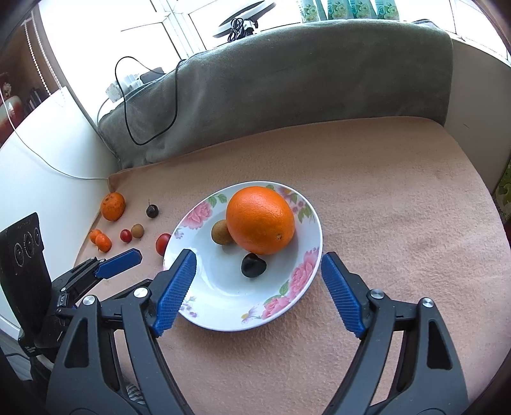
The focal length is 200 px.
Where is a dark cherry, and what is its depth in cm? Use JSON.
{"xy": [252, 265], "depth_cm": 18.8}
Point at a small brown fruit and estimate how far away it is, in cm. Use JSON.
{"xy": [220, 235], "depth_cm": 22.4}
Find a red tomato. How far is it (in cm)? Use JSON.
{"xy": [160, 242], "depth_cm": 24.8}
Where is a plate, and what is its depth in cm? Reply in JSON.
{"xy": [222, 300], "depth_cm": 17.8}
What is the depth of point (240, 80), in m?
0.268
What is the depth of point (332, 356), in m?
0.117
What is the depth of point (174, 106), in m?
0.326
